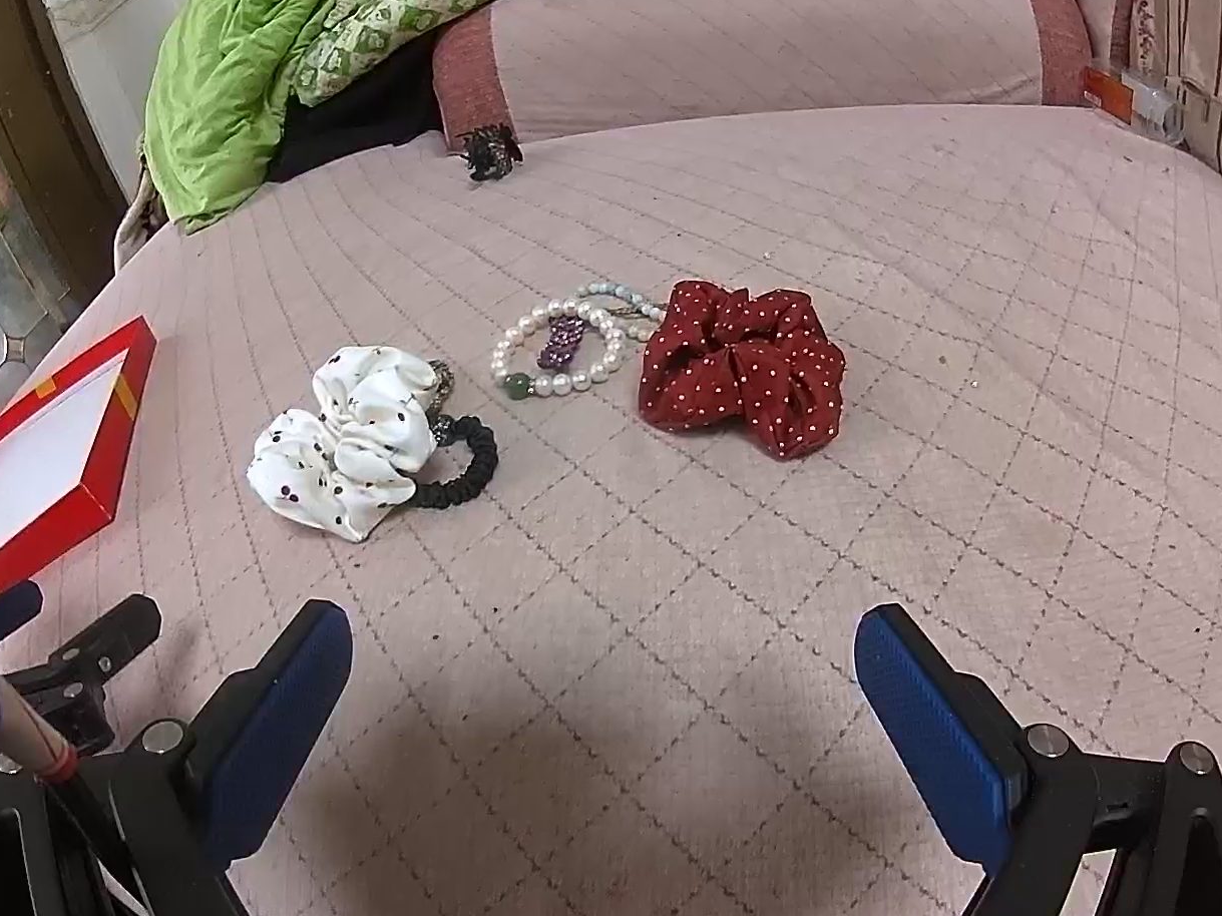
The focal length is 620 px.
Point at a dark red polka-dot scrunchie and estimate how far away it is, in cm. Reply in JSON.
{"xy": [727, 355], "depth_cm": 23.6}
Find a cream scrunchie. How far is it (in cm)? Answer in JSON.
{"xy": [338, 467], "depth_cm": 22.9}
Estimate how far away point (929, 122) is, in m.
0.469
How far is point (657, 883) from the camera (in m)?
0.129
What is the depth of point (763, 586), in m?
0.189
